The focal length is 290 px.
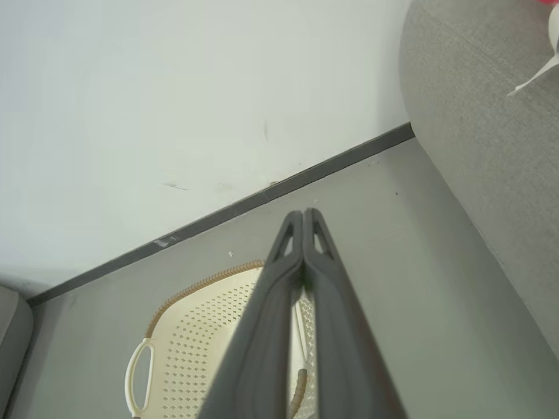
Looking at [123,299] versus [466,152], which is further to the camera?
[123,299]

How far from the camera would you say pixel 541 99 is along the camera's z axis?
0.182 meters

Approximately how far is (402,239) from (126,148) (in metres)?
0.546

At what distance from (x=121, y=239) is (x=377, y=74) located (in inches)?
29.23

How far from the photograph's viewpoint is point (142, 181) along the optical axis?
0.636 meters

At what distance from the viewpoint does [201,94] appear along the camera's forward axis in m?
0.488

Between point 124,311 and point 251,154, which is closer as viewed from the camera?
point 251,154

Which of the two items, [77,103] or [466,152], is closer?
[466,152]

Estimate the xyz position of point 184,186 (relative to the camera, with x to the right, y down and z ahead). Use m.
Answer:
(-0.214, -0.053, 0.658)

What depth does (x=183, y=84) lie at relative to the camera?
0.472 meters

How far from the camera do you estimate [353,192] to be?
61.3cm

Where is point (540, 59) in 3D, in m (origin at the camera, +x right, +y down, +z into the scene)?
(0.174, -0.100, 0.179)

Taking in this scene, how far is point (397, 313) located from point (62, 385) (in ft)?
2.854

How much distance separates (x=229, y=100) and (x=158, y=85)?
4.58 inches

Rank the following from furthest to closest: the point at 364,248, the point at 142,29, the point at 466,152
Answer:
the point at 364,248
the point at 142,29
the point at 466,152

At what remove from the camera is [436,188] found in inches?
20.71

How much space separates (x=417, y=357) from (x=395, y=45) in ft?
1.560

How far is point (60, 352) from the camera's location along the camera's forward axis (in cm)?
82.8

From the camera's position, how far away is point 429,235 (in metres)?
0.488

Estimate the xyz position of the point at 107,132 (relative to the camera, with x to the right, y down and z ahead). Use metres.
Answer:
(-0.315, -0.141, 0.529)

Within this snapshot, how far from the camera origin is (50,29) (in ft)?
1.275

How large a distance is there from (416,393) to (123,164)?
2.115 ft

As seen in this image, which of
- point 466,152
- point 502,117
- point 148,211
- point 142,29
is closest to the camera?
point 502,117
